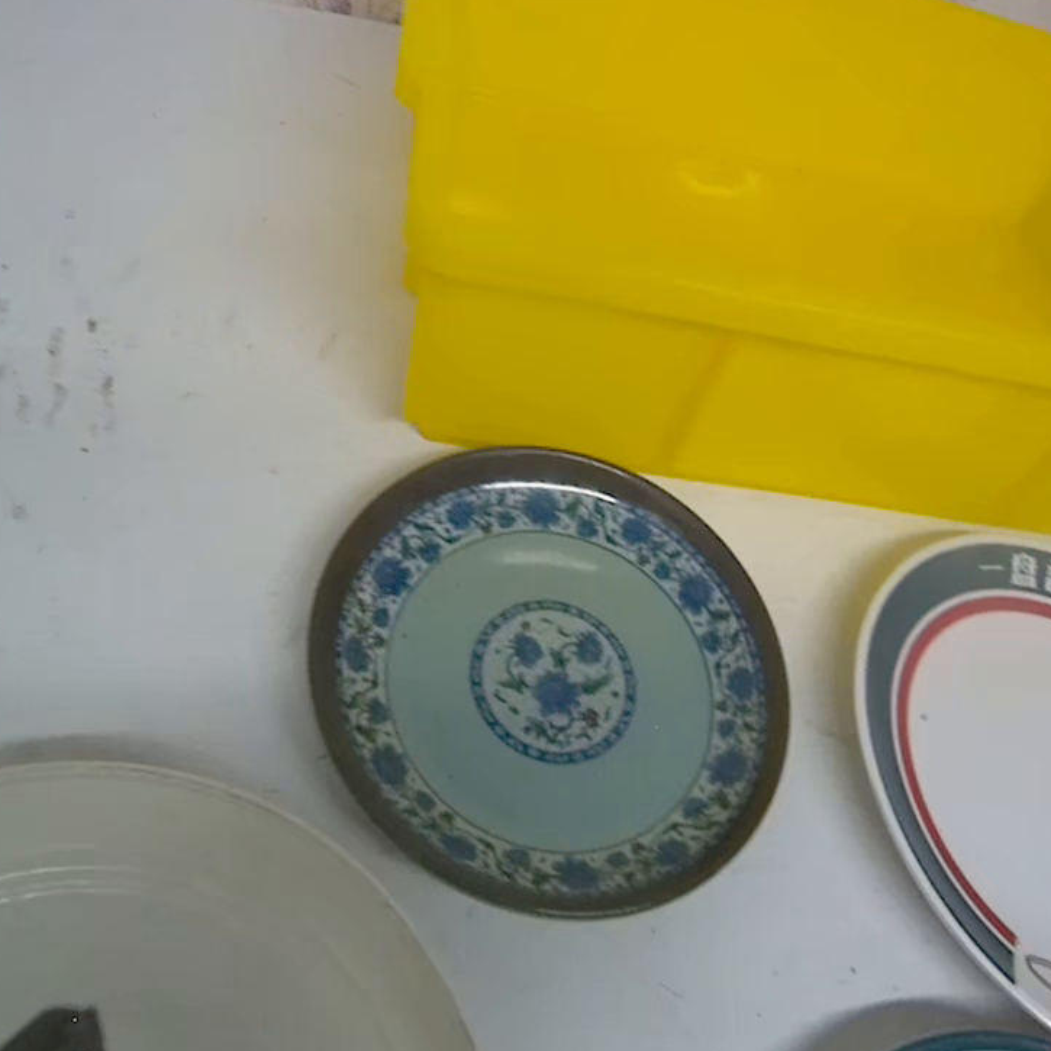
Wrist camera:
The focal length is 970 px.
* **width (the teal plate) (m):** 0.148
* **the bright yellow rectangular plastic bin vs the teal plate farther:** bright yellow rectangular plastic bin
